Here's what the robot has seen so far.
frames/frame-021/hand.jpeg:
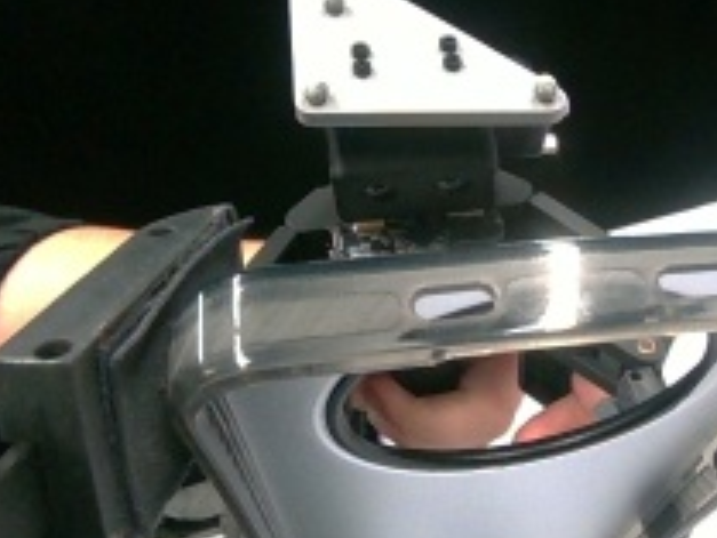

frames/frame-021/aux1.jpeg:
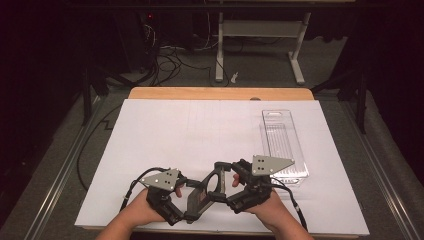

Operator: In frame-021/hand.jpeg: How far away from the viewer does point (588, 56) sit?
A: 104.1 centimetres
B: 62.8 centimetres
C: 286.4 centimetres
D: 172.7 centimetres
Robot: A: 104.1 centimetres
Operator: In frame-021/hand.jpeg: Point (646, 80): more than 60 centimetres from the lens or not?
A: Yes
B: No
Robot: A: Yes
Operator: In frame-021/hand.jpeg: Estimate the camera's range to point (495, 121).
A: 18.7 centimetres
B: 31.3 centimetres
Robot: A: 18.7 centimetres
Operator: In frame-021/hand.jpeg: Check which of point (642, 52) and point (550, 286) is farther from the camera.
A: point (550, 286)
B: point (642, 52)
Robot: B: point (642, 52)
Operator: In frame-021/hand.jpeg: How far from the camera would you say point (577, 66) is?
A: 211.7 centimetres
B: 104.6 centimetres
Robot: B: 104.6 centimetres
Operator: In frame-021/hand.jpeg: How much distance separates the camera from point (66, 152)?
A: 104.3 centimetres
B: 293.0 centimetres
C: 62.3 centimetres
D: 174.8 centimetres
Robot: A: 104.3 centimetres
